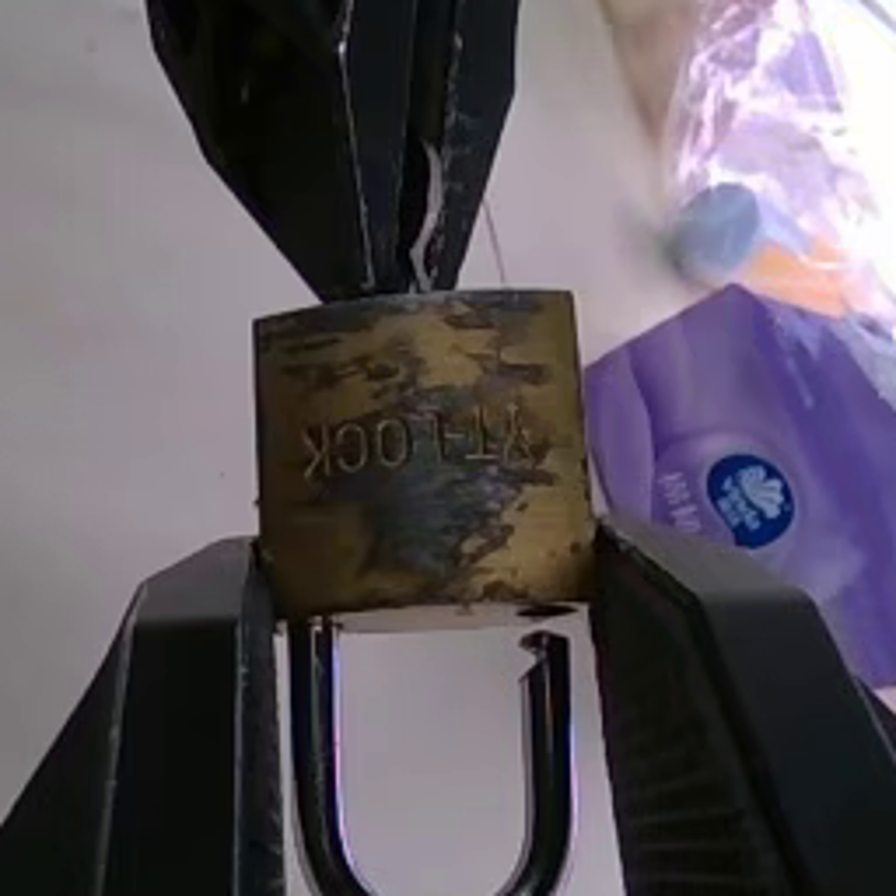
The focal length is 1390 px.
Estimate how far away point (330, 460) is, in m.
0.099
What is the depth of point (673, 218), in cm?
45.0
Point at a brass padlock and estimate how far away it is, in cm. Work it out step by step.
Pixel: (421, 414)
Opposite edges: (259, 469), (581, 449)
Apparent size = √((581 − 259)² + (469 − 449)²) = 323 px
Actual size ≈ 2.3 cm
Depth = focal length × actual size ÷ apparent size = 1390 × 2.3 ÷ 323 = 9.9 cm
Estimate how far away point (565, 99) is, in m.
0.452
